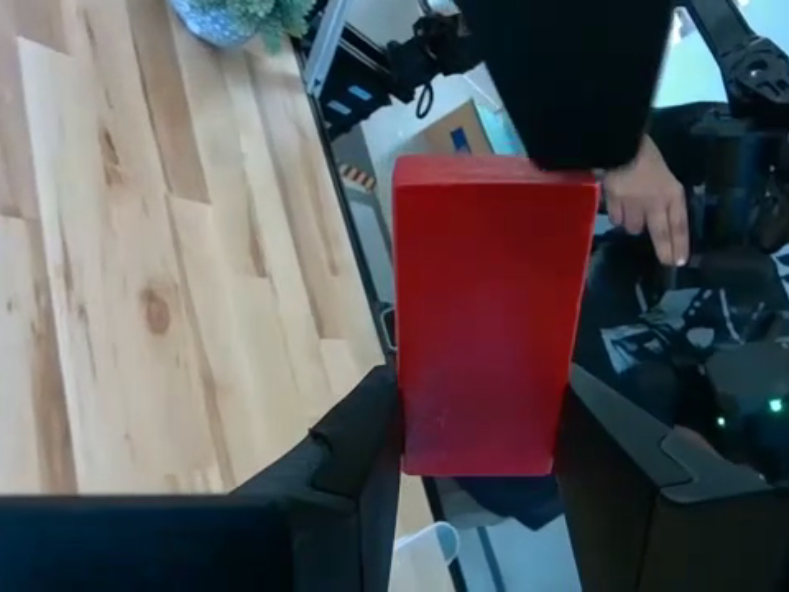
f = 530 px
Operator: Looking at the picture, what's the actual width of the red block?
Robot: 29 mm
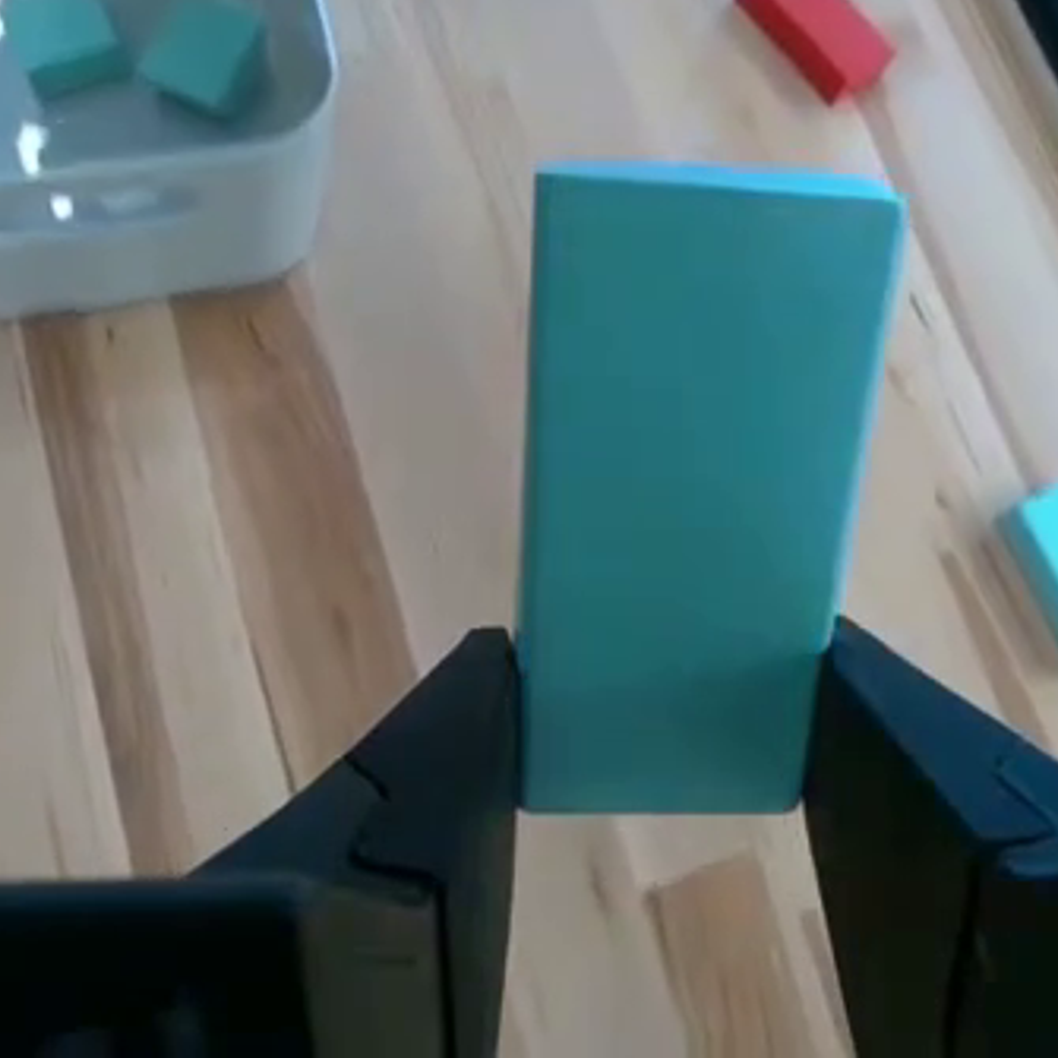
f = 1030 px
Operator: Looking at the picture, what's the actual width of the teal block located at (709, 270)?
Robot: 28 mm
